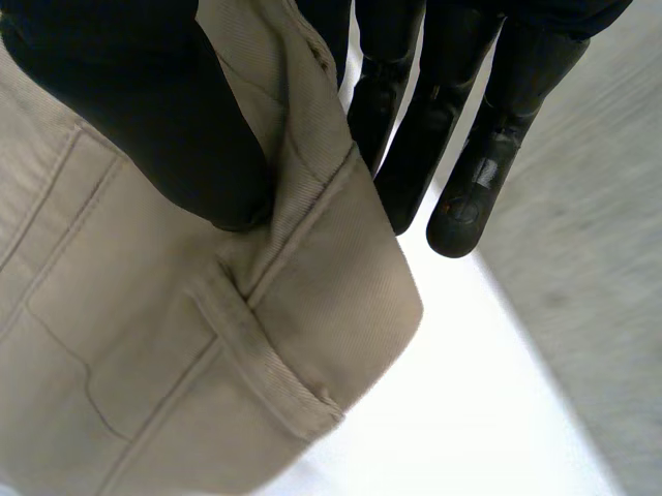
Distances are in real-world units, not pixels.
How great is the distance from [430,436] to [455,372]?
10.4 centimetres

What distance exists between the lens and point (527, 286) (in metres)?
0.66

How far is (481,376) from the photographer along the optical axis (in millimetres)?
507

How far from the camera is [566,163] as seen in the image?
0.62 metres

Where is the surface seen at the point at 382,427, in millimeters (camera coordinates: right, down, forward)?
(49, 163, 361)

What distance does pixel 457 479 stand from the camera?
1.261ft

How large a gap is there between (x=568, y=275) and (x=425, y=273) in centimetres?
24.4

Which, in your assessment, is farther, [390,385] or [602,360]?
[602,360]

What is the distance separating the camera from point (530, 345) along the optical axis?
2.150 feet

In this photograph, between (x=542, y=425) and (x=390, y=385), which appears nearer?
(x=390, y=385)

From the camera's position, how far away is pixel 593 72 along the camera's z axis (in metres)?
0.59

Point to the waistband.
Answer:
(322,238)

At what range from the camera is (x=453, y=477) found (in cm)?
38.2

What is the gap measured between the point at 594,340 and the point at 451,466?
1.168 feet

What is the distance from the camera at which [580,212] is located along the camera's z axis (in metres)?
0.61

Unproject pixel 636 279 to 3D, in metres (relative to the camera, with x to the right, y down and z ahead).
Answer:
(0.431, 0.049, 0.562)

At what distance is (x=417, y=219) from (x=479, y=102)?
254 millimetres

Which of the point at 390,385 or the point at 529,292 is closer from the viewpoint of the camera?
the point at 390,385
